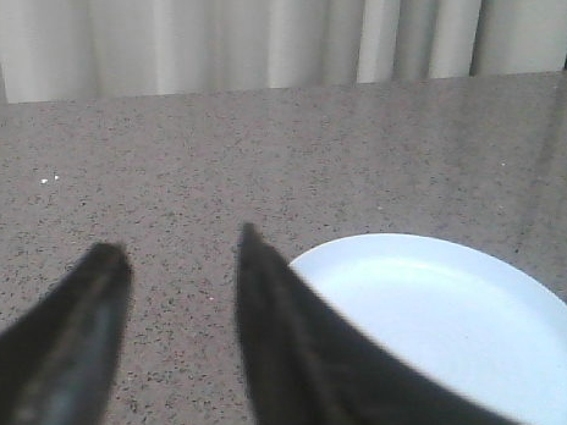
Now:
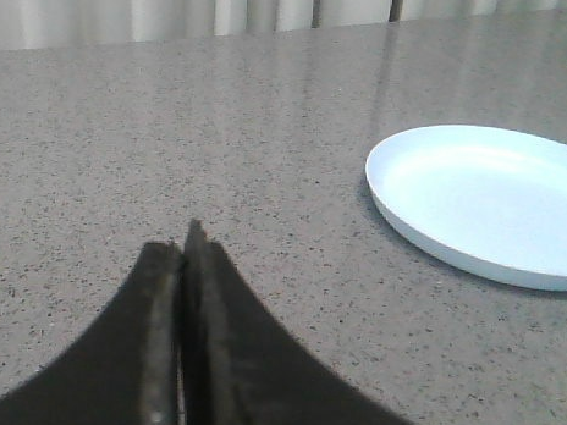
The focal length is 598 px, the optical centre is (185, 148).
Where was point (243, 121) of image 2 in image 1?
[388, 202]
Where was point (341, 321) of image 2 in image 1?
out of view
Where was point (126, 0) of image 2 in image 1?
[262, 46]
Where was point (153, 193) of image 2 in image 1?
hidden
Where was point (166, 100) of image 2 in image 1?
[301, 168]
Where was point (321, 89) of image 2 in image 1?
[482, 162]
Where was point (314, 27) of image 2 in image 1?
[471, 75]
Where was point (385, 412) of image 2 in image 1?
on the gripper
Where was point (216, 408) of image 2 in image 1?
on the gripper
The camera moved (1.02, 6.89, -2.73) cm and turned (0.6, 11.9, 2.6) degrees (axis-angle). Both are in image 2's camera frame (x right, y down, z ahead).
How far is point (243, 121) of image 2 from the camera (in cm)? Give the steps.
Same point in image 1: (388, 202)
Lens distortion: small
Corrected for the turn = (388, 202) rotated by (-0.6, -11.9, -2.6) degrees = (259, 200)
Shift in y = 200 − 121 = 79 px
Pixels from centre = 200 − 148 = 52 px
Depth = (focal length × move down − pixels from centre × move ahead) / shift = (598 × 6.89 − 52 × (-2.73)) / 79 = (4120.22 − (-141.96)) / 79 = 4262.18 / 79 = 54.0 cm
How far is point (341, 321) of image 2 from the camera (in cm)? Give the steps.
Same point in image 1: out of view, so can't triangulate
Depth by eye ≈ 32.7 cm
